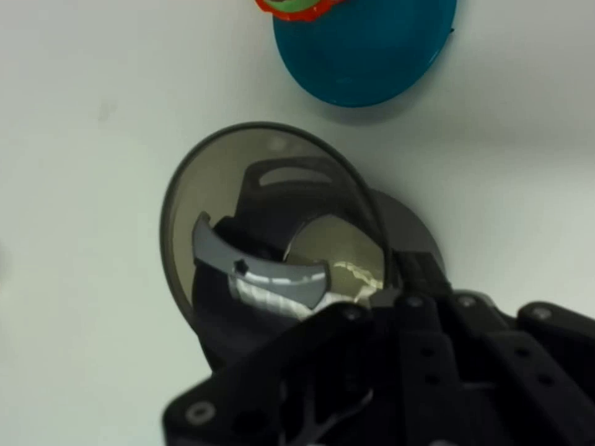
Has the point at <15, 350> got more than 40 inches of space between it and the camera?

No

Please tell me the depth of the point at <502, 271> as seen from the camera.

9.0 inches

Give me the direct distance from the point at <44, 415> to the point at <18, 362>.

2.2 inches

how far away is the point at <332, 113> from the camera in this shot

9.9 inches

